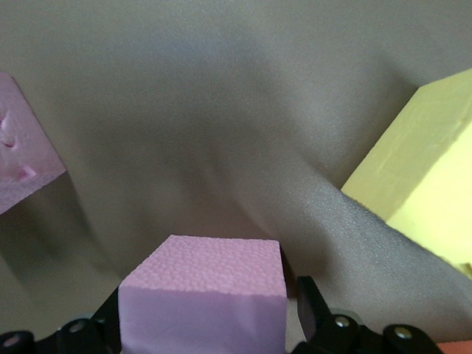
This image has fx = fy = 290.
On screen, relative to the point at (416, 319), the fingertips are higher.
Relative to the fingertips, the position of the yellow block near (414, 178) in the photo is higher.
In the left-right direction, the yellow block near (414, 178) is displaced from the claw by 6.6cm to the right.
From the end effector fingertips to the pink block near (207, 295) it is 7.5cm.
